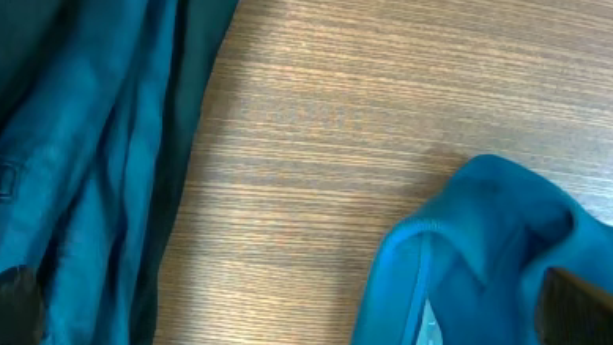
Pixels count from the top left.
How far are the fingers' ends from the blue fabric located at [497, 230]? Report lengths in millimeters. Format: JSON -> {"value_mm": 196}
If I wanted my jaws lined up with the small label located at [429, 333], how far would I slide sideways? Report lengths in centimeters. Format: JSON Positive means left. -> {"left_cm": -7.4}
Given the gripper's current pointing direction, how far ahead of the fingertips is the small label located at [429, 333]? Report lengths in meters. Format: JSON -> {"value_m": 0.122}
